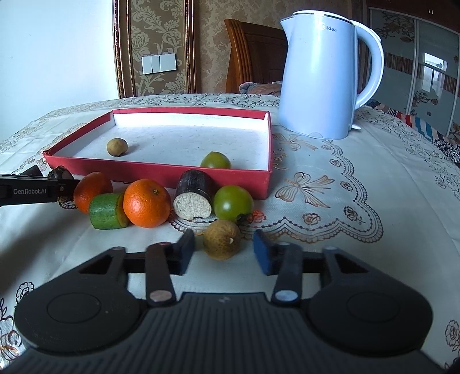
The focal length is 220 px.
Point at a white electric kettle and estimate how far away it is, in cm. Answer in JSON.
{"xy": [322, 72], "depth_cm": 30.2}
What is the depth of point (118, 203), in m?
0.168
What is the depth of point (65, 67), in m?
0.697
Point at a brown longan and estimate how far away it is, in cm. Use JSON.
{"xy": [222, 240], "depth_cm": 14.6}
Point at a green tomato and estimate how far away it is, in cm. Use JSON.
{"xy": [233, 201], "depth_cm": 17.3}
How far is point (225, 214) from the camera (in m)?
0.173
